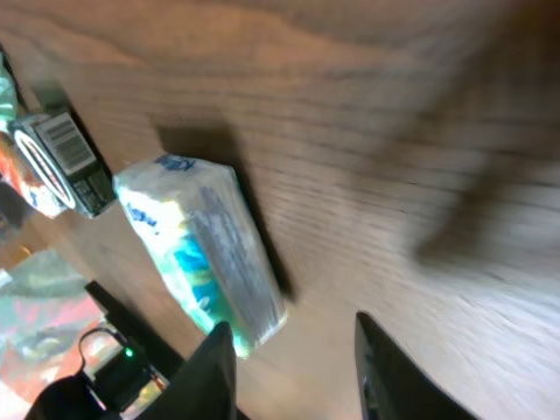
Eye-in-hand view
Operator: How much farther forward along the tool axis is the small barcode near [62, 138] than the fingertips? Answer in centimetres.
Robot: About 13.4 centimetres
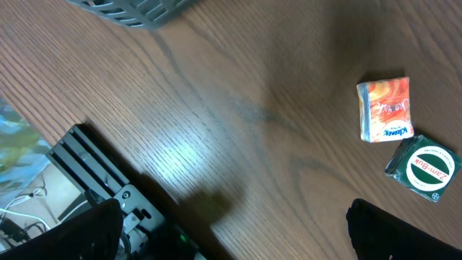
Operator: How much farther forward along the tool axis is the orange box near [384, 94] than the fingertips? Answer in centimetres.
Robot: About 19.2 centimetres
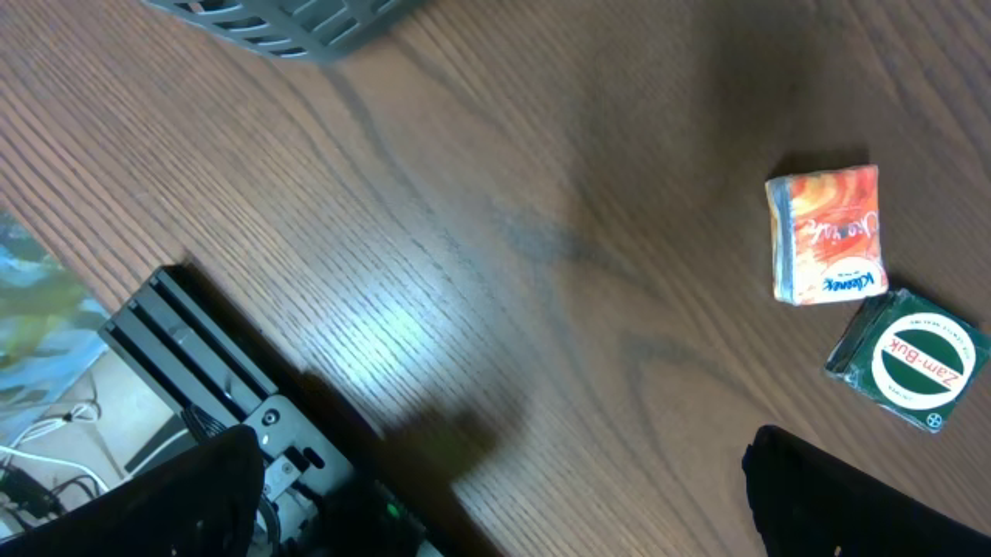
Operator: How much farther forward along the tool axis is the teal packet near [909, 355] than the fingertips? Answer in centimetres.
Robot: About 16.5 centimetres
